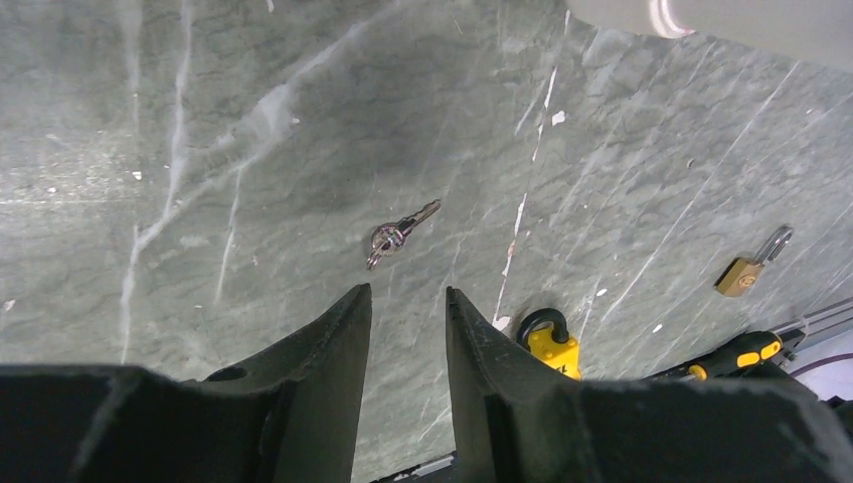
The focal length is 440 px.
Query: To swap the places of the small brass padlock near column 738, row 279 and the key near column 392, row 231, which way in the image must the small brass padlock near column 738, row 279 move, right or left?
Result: left
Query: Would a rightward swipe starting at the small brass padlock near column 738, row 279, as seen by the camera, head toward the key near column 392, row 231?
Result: no
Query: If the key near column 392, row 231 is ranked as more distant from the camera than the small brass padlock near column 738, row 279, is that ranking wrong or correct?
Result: wrong
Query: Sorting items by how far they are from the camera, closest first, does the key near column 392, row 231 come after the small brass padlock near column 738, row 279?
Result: no
